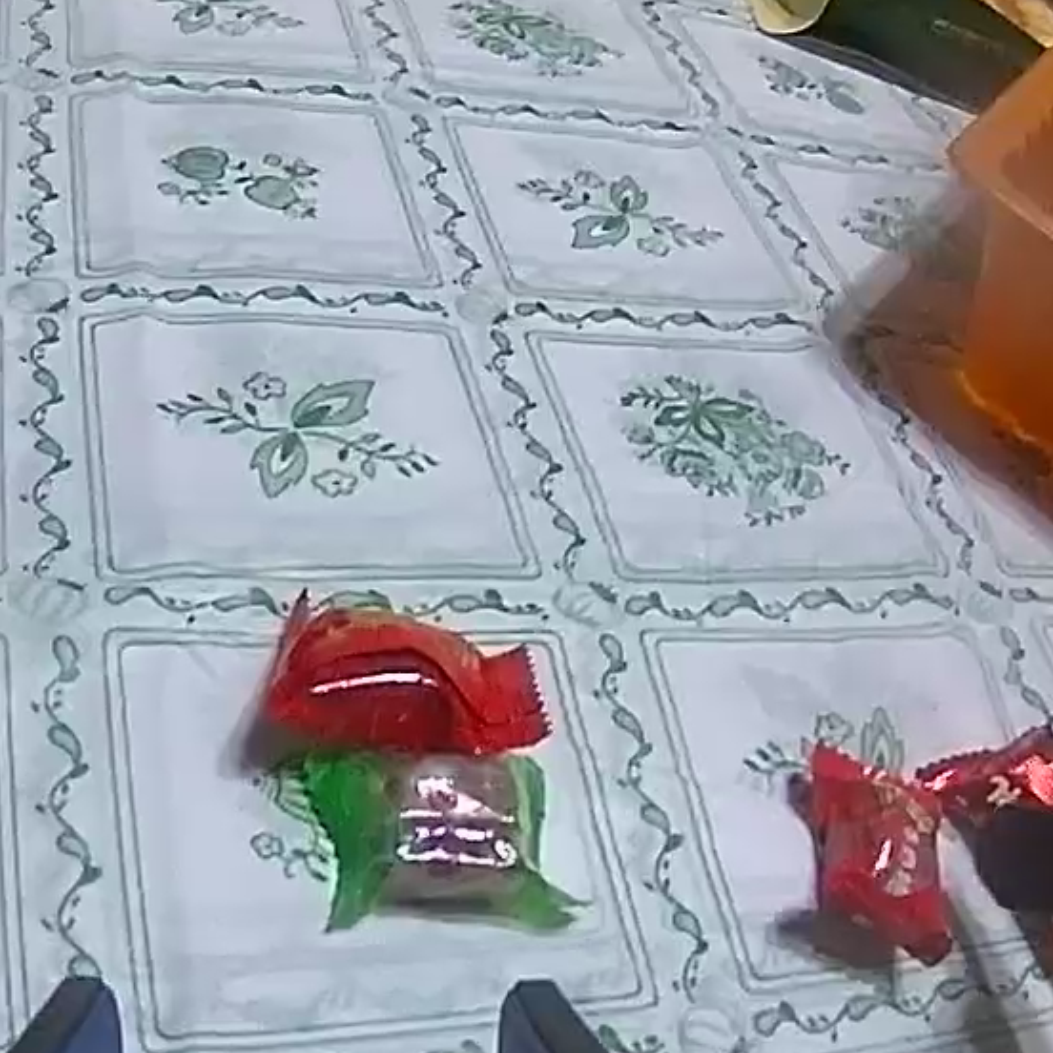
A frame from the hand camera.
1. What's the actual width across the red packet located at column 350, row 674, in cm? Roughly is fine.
About 2cm.
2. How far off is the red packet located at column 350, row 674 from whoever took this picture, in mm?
About 230mm.
